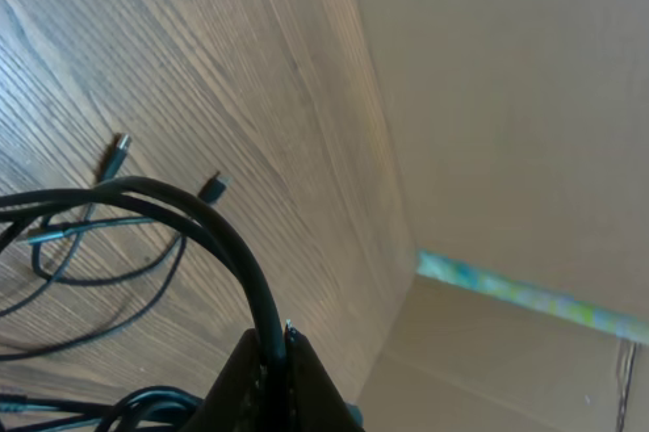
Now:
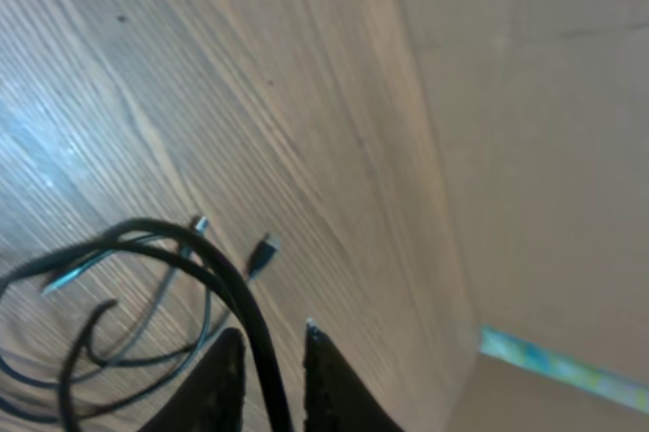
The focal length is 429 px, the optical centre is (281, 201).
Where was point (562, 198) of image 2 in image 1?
[493, 122]
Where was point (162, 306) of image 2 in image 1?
[81, 242]
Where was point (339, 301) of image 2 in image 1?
[277, 230]
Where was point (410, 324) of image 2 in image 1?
[350, 251]
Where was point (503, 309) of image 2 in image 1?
[438, 232]
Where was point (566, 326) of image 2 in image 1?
[493, 244]
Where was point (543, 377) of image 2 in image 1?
[472, 292]
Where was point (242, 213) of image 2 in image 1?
[166, 141]
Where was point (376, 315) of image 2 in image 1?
[316, 243]
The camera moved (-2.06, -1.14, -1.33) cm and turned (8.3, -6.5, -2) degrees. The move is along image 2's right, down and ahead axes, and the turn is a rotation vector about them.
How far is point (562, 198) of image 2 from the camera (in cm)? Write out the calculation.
Match in image 1: (493, 122)
Lens distortion: small
Without the rotation = (493, 122) rotated by (-8.3, 6.5, 2) degrees = (555, 191)
Shift in x = 555 - 562 = -7 px, too small to triangulate
Depth ≈ 59.6 cm
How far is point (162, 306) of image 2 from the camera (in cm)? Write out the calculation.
Match in image 1: (81, 242)
Lens distortion: small
Without the rotation = (81, 242) rotated by (-8.3, 6.5, 2) degrees = (131, 297)
Shift in x = 131 - 162 = -31 px
Pixels from centre = 131 - 281 = -150 px
Depth = (focal length * move right - pixels from centre * move ahead) / shift = (429 * (-2.06) - (-150) * (-1.33)) / (-31) = (-883.74 - 199.5) / (-31) = -1083.24 / (-31) = 34.9 cm
